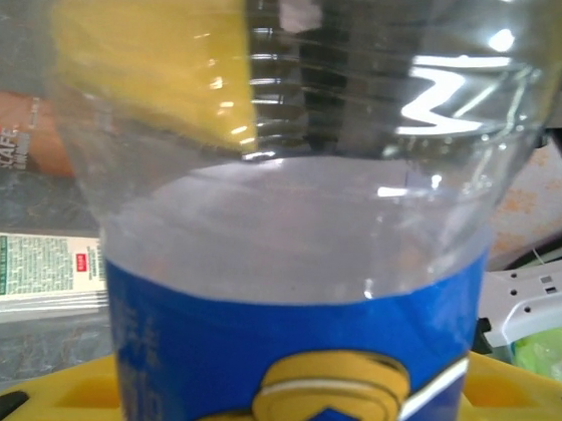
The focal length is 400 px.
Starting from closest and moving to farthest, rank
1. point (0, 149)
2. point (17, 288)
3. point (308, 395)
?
point (308, 395)
point (17, 288)
point (0, 149)

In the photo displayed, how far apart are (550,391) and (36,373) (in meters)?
0.30

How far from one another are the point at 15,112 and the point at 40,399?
286 mm

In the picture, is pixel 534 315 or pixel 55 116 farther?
pixel 534 315

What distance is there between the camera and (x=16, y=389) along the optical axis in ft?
0.22

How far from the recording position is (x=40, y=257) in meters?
0.24

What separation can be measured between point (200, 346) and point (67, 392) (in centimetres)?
3.4

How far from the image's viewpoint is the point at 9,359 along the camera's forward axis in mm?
260

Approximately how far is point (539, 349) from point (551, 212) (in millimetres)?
210

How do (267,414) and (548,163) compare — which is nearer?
(267,414)

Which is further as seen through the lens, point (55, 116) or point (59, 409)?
point (55, 116)

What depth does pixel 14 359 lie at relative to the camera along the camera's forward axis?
26.1 centimetres

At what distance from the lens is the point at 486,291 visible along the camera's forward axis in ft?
1.26

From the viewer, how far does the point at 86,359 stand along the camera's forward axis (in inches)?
11.33

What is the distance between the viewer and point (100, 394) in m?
0.07

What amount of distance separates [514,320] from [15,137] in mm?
442

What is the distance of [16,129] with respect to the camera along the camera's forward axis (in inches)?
11.09

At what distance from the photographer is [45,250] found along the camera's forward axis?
24.5 centimetres

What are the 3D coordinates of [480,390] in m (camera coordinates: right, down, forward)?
(0.036, 0.033, 0.071)

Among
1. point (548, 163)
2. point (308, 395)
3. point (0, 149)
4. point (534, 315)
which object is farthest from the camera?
point (548, 163)

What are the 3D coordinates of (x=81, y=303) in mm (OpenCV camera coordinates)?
(-128, 60, 254)

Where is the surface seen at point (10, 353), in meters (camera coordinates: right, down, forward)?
(-0.179, 0.094, 0.261)

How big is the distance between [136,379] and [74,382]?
0.02 m
